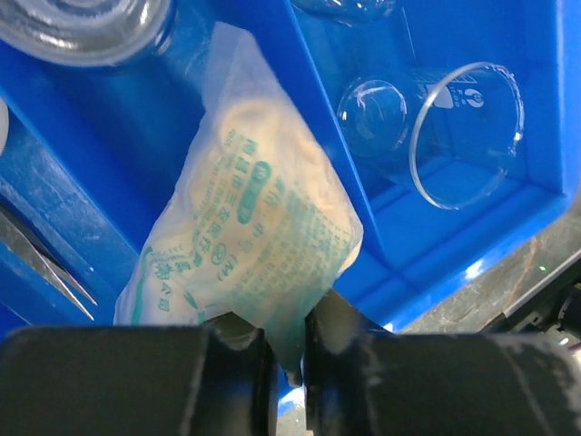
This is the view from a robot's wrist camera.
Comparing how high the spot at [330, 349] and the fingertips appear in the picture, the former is lower.
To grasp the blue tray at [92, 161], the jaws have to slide left.
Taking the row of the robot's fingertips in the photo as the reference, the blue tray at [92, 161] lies above it.
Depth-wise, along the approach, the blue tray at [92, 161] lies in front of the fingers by 0.6 inches.
